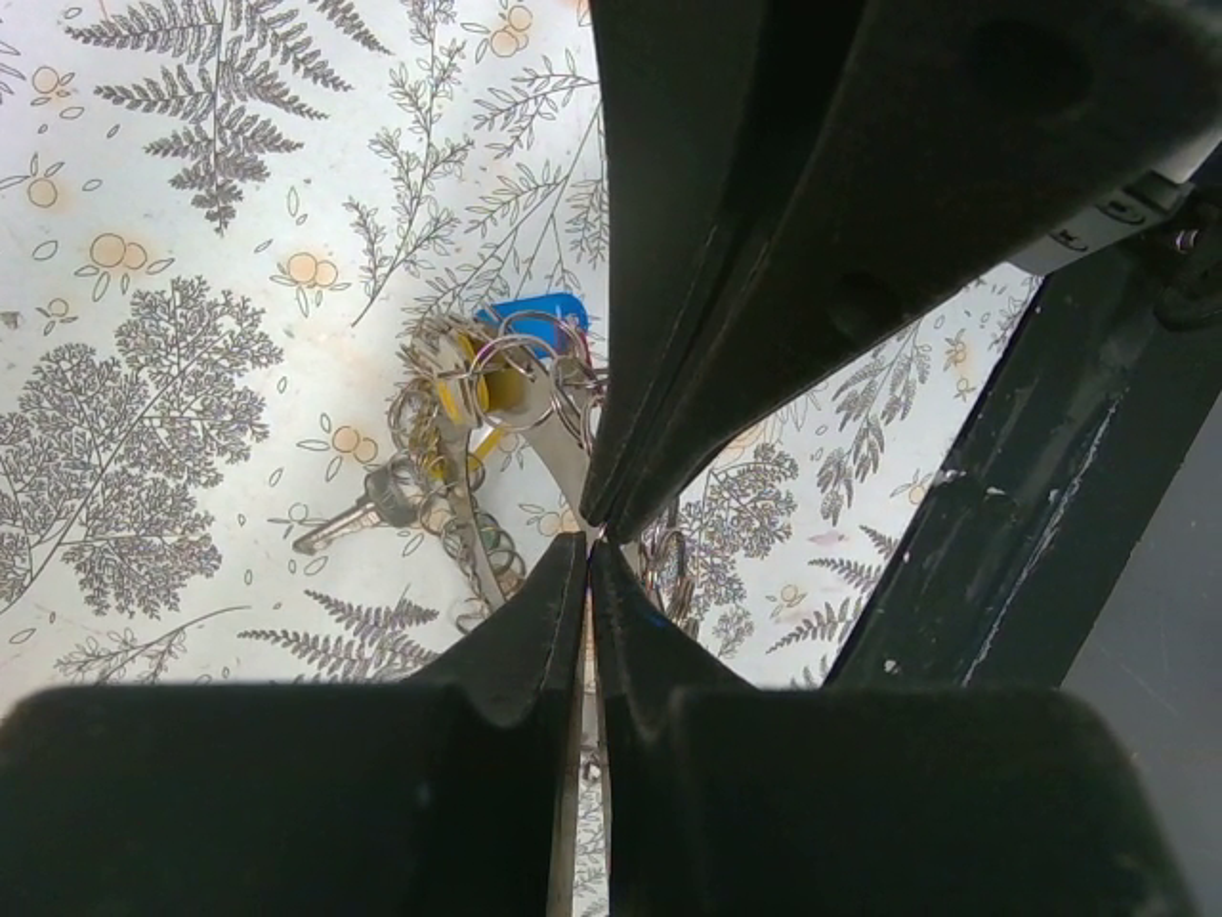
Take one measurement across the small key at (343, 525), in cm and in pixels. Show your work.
Physical size ≈ 4.4 cm
Edge pixels: (299, 551), (405, 489)
Apparent size = √((405 - 299)² + (551 - 489)²) = 123 px
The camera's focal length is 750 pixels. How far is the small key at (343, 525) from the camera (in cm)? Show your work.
Distance from the camera = focal length × physical size / apparent size = 750 × 4.4 / 123 = 26.8 cm
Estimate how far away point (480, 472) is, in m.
0.280
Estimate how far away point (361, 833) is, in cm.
3.0
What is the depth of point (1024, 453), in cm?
34.4
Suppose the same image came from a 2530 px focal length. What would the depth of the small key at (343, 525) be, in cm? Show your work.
Distance from the camera = focal length × physical size / apparent size = 2530 × 4.4 / 123 = 90.5 cm
